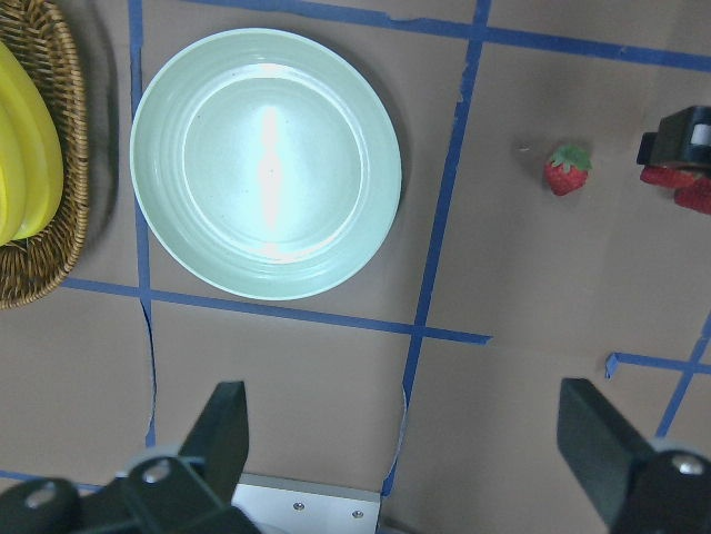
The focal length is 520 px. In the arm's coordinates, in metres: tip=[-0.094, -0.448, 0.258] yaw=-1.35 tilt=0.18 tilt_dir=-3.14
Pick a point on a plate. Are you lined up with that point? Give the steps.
Plate: at (268, 175)
Going straight down, the gripper lands at: (398, 198)
Error right in the image ≈ -0.098 m
Error up in the image ≈ 0.016 m
Image right, in the arm's axes = (cos(yaw), sin(yaw)) = (cos(-1.35), sin(-1.35)) = (0.219, -0.976)
Image up, in the arm's axes = (-sin(yaw), cos(yaw)) = (0.976, 0.219)
Move = error right · image right + error up · image up = -0.098 · (0.219, -0.976) + 0.016 · (0.976, 0.219) = (-0.006, 0.099) m
Target = tip + move = (-0.094, -0.448) + (-0.006, 0.099) = (-0.100, -0.349) m
Distance to move = √((-0.006)² + 0.099²) = 0.099 m
Lined up (within 0.02 m)? 0.099 ≥ 0.02, so no
